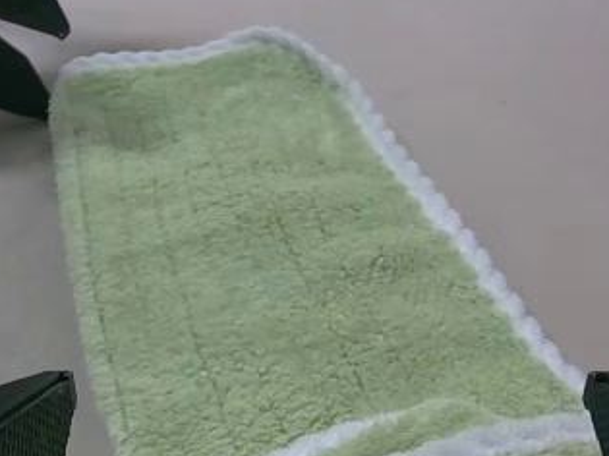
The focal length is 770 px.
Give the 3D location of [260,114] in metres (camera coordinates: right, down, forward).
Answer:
(-0.017, -0.041, 0.289)

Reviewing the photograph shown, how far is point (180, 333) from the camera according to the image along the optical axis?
20.9 cm

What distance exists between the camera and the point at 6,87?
0.995ft

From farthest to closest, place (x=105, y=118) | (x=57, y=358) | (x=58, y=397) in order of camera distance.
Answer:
(x=105, y=118) → (x=57, y=358) → (x=58, y=397)

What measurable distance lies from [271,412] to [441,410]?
4.2cm

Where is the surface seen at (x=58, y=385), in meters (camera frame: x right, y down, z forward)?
(-0.031, 0.020, 0.094)

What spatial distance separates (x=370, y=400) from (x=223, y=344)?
43 mm

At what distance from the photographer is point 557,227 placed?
0.255 metres

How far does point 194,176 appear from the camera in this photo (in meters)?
0.262

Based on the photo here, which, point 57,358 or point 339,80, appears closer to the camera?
point 57,358

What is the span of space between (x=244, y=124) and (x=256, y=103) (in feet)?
0.044

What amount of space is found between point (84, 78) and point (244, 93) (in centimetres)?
6.6

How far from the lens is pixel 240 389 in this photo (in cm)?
19.1

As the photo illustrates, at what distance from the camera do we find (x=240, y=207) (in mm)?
248

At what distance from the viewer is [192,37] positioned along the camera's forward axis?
36.2 centimetres

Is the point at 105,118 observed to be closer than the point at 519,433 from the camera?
No

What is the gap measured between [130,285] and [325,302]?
0.059 meters

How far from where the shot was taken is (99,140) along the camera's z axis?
0.280 m

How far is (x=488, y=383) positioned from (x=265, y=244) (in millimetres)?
79

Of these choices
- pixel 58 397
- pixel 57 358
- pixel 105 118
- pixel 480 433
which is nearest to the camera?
pixel 58 397

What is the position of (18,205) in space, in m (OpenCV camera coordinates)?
(-0.100, -0.008, 0.264)

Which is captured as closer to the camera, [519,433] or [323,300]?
[519,433]

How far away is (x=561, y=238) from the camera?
0.823ft
